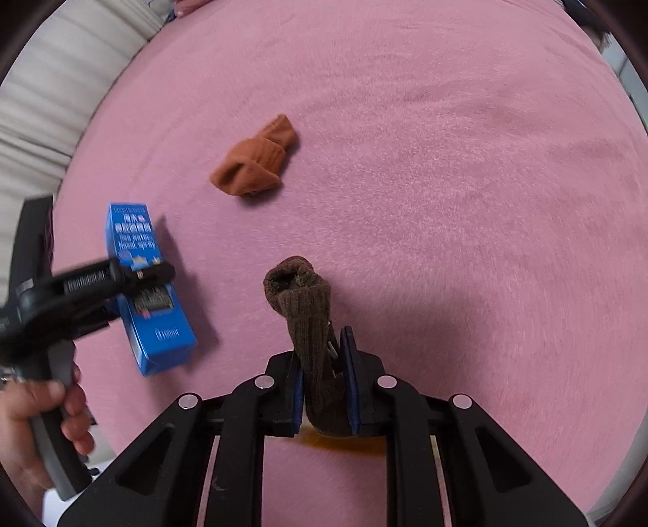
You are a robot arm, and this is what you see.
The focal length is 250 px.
How far does the camera sit from the spot at column 328, row 422? Reply in plain English.
=> Looking through the camera, the spot at column 328, row 422 is about 3.5 inches away.
How far does the camera sit from the spot at column 160, row 260? Reply in plain English.
=> Looking through the camera, the spot at column 160, row 260 is about 7.2 inches away.
How far does the camera sit from the spot at column 309, row 368? Reply in plain English.
=> Looking through the camera, the spot at column 309, row 368 is about 3.5 inches away.
How far does the camera sit from the spot at column 456, row 326? Reply in plain English.
=> Looking through the camera, the spot at column 456, row 326 is about 5.8 inches away.
How far does the camera sit from the spot at column 131, row 392? Reply in plain English.
=> Looking through the camera, the spot at column 131, row 392 is about 9.4 inches away.
